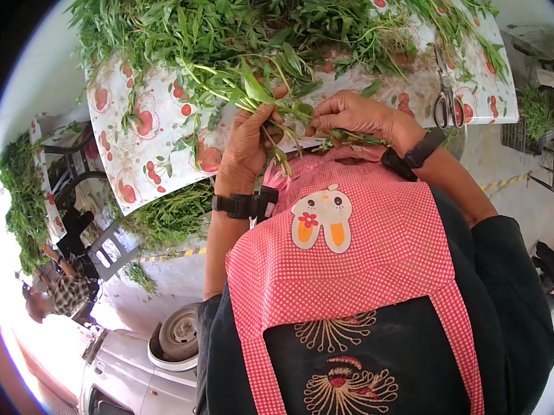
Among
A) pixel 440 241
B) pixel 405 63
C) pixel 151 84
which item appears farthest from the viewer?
pixel 151 84

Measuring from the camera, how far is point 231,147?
28.8 centimetres

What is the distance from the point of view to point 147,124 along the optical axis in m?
0.418

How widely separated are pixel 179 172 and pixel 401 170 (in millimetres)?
460

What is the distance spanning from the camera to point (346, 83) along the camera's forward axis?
341 mm

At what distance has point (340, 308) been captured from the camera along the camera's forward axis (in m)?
0.149

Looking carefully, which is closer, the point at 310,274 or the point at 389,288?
the point at 389,288

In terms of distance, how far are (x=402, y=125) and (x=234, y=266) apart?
0.269 m

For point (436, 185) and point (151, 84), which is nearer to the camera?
point (436, 185)

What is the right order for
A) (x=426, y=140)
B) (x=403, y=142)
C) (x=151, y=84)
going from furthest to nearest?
(x=151, y=84) > (x=403, y=142) > (x=426, y=140)

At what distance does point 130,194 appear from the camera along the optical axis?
1.668 ft

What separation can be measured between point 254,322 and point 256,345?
0.021 m

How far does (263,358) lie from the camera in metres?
0.139

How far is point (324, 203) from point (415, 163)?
0.512ft

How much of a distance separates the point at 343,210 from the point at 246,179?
0.511 feet

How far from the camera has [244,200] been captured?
0.318 meters

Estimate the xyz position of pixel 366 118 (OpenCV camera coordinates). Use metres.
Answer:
(0.114, -0.119, 0.246)

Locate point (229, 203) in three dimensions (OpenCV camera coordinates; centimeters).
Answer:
(-6.8, -0.6, 30.1)

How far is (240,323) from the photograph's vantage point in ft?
0.549

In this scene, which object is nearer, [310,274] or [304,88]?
[310,274]

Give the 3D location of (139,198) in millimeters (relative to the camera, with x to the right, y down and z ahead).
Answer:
(-396, -26, 515)

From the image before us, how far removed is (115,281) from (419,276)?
2.822m

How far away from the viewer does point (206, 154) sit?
1.431 feet
